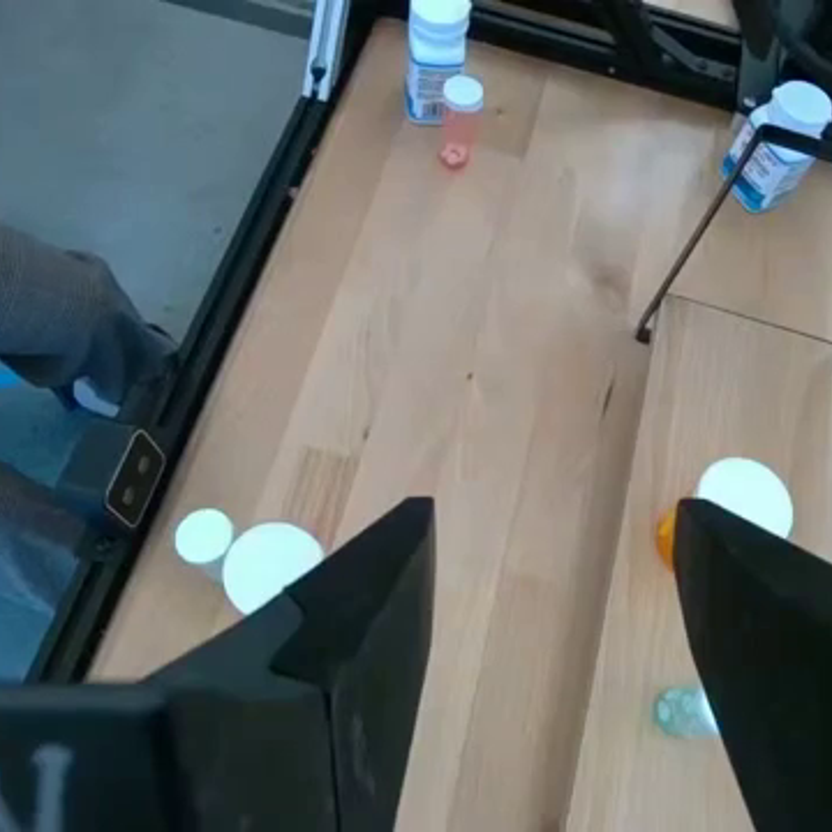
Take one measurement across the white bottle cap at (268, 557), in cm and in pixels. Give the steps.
Real span ≈ 4.1 cm
Opposite edges: (227, 589), (303, 532)
Span in the image = √((303 - 227)² + (589 - 532)²) = 95 px
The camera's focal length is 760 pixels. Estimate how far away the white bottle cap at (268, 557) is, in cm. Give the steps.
Depth = focal length × real span / span in the image = 760 × 4.1 / 95 = 32.8 cm
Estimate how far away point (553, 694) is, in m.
0.401
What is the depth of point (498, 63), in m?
0.599
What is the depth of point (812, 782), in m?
0.071
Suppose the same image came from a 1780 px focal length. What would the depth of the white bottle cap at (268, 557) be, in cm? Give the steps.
Depth = focal length × real span / span in the image = 1780 × 4.1 / 95 = 76.8 cm
